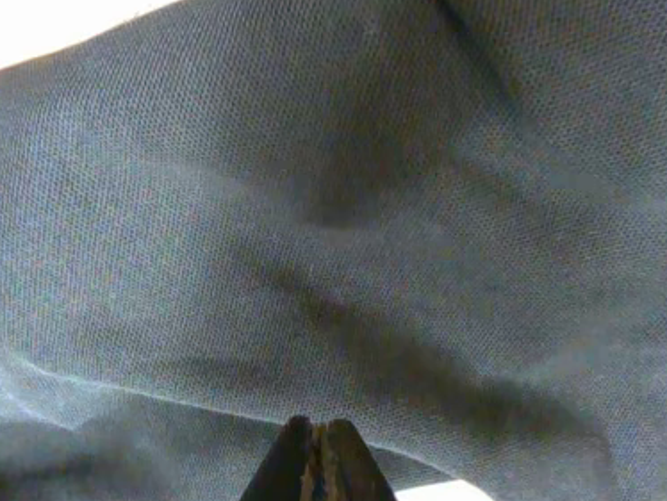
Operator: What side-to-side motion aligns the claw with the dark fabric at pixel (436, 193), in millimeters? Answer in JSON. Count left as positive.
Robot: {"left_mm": -24}
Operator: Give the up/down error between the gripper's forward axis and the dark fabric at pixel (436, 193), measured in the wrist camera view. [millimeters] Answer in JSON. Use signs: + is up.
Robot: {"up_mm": 30}
